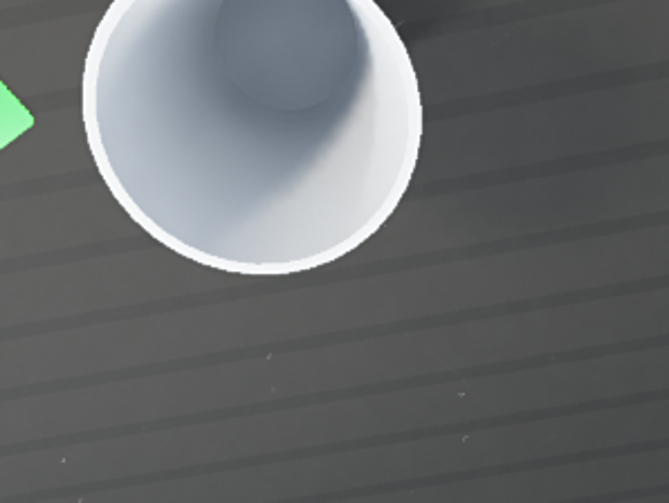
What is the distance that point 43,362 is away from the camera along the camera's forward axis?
14.57 inches

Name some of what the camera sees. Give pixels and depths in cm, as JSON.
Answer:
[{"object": "cup", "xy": [252, 108], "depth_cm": 30.3}]

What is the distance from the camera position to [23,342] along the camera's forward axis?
36.5 centimetres

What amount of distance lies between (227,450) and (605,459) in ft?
0.643

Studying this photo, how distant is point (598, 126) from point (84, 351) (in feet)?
0.823

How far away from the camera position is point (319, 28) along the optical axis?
0.297m

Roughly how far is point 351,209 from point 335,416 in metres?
0.183

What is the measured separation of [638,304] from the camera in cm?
35.0

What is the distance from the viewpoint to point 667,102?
309 mm

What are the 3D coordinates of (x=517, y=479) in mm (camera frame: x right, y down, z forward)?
(97, 121, 397)

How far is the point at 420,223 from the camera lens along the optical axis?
1.099 ft

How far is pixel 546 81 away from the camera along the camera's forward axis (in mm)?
307

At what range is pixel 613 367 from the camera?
36.5 centimetres

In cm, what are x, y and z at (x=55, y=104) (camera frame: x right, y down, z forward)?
(-10.9, -5.7, 31.7)
